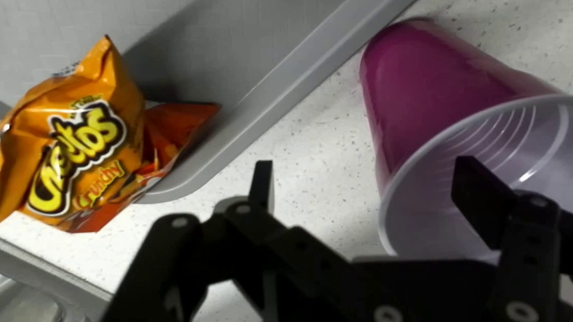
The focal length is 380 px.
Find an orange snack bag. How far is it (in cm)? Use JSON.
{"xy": [76, 153], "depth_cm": 16.5}
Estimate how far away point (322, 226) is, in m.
0.301
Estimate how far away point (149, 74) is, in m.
0.213
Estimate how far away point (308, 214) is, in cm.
29.1
